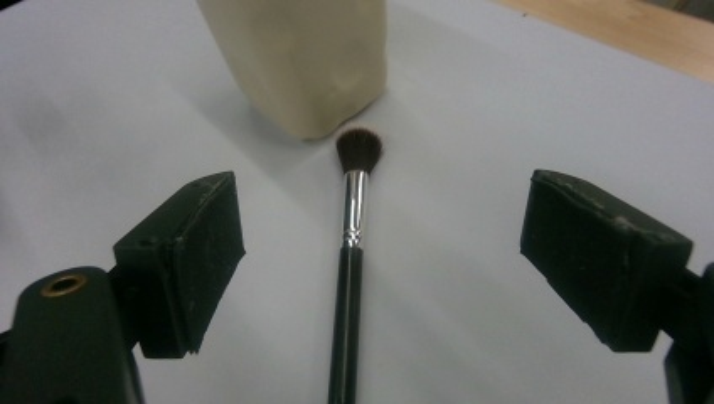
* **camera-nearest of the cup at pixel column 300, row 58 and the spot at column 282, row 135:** The cup at pixel column 300, row 58
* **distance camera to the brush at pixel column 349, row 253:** 0.180 m
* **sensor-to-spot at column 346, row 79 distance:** 0.204 m
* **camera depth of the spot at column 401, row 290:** 0.177 m
